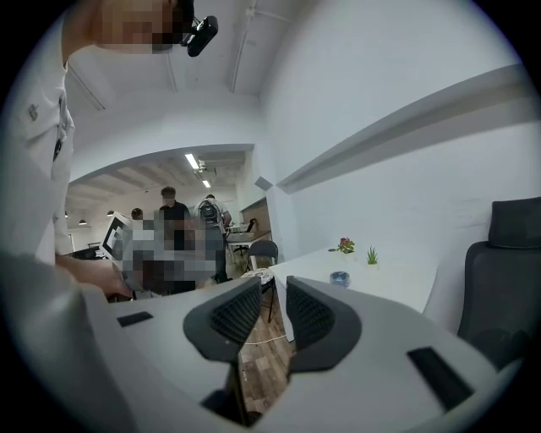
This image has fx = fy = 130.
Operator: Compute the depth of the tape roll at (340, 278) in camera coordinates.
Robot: 0.509 metres.
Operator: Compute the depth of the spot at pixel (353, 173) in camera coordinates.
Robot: 0.742 metres.
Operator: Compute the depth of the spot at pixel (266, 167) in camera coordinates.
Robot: 1.636 metres.
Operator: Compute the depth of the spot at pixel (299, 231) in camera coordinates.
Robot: 1.570 metres.
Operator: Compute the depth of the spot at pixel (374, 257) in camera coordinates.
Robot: 0.517 metres.
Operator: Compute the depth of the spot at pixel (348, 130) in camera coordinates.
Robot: 0.552 metres.
